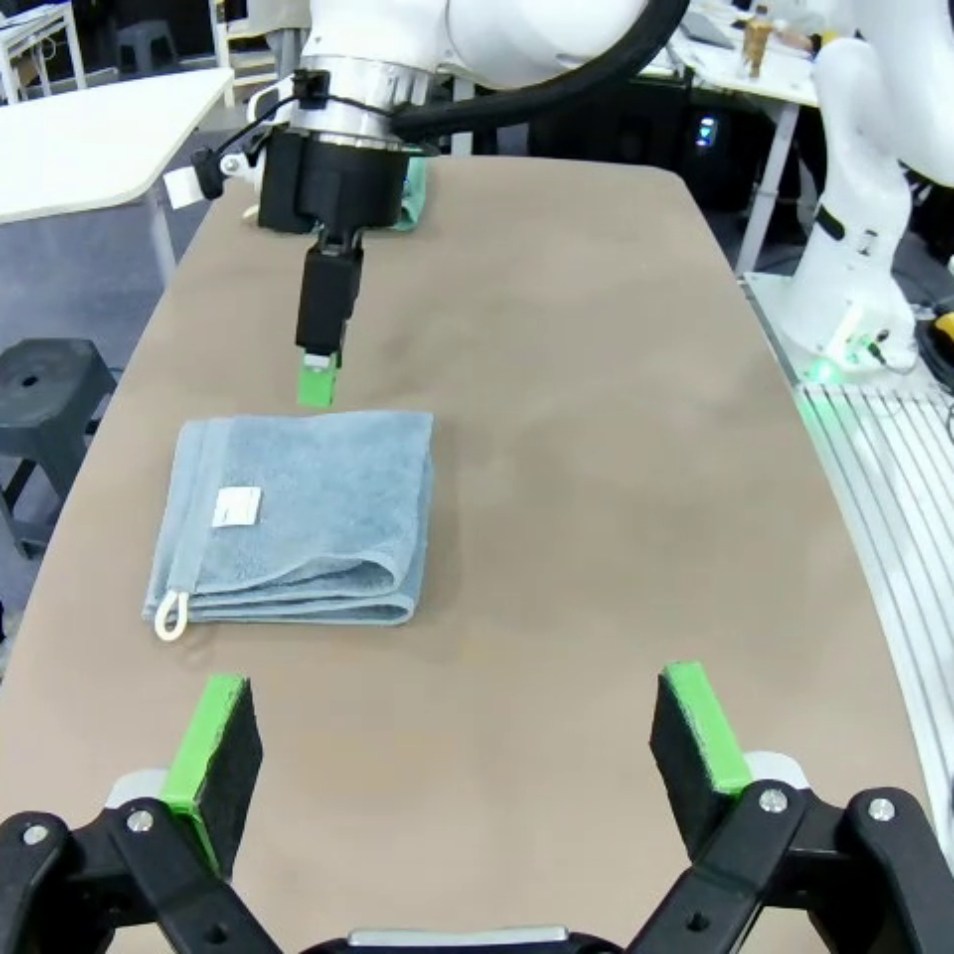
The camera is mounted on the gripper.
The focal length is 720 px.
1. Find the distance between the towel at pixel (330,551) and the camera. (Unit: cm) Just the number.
47.1
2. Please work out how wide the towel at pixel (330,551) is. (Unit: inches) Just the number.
7.5
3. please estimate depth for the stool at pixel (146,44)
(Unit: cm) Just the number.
298.8
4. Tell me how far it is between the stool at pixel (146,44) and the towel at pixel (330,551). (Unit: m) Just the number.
3.758
